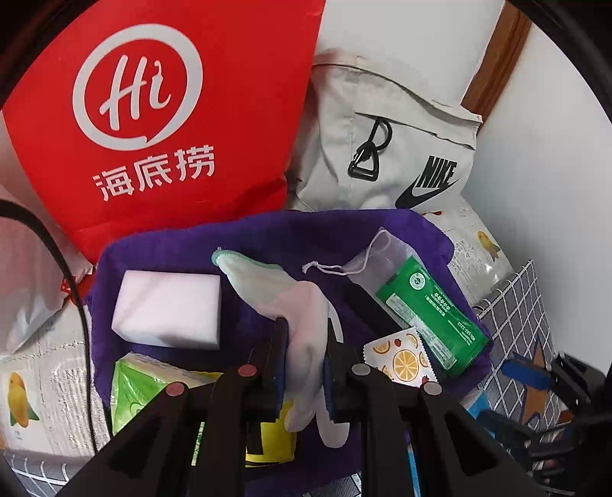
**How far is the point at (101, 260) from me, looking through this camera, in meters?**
0.147 m

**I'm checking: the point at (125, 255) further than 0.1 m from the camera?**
Yes

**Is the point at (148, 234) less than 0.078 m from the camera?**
No

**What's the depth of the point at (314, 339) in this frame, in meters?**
0.100 m

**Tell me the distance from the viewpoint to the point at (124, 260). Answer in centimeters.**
15.5 cm

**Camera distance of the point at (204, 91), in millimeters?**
102 mm

